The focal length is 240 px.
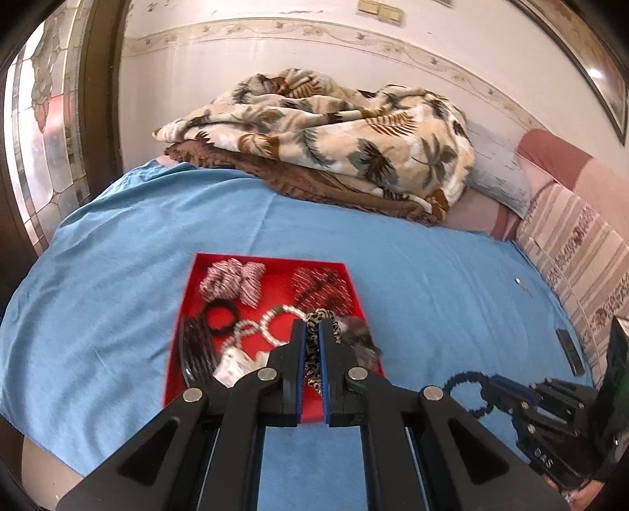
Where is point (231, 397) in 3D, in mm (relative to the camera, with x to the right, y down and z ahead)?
(-26, 44, 66)

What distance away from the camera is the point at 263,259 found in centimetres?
35.5

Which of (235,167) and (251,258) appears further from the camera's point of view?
(235,167)

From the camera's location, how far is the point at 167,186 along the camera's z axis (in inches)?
19.76

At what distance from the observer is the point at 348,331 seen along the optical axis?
270 mm

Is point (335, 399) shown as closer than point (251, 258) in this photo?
Yes

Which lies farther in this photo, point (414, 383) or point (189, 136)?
point (189, 136)

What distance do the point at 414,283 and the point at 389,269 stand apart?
0.186ft

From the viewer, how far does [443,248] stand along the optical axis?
1.860ft

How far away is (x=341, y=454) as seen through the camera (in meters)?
0.19

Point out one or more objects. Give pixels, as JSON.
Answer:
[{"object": "leopard-print scrunchie", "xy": [319, 315]}]

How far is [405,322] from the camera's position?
1.169ft

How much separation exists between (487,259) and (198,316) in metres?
0.73

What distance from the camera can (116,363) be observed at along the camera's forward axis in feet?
0.65

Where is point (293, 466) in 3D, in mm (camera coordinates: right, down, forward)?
(-18, 200, 174)

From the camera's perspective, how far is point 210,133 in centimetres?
56.3

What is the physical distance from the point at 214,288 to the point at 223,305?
0.03 metres

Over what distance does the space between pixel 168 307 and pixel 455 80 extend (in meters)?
1.14
